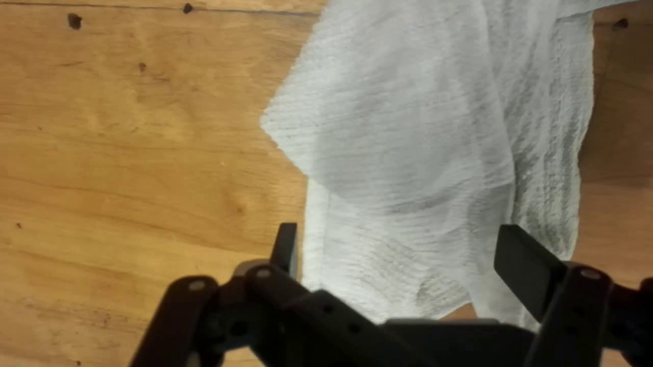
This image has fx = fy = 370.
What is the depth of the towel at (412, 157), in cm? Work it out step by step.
Real span ≈ 14.6 cm
Opposite edges: (285, 153), (577, 164)
Span in pixels = √((577 − 285)² + (164 − 153)²) = 292 px
Depth = focal length × real span ÷ span in pixels = 370 × 14.6 ÷ 292 = 18.5 cm
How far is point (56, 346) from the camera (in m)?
0.348
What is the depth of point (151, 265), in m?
0.284
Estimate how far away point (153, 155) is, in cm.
24.8
